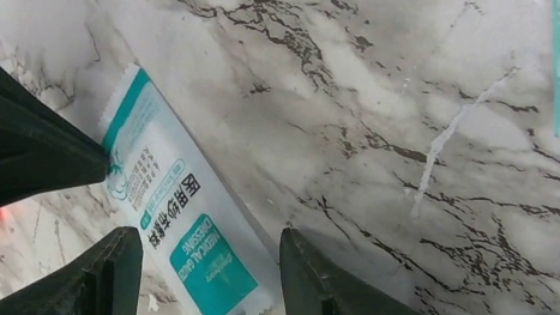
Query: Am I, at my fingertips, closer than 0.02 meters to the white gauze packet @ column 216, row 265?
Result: no
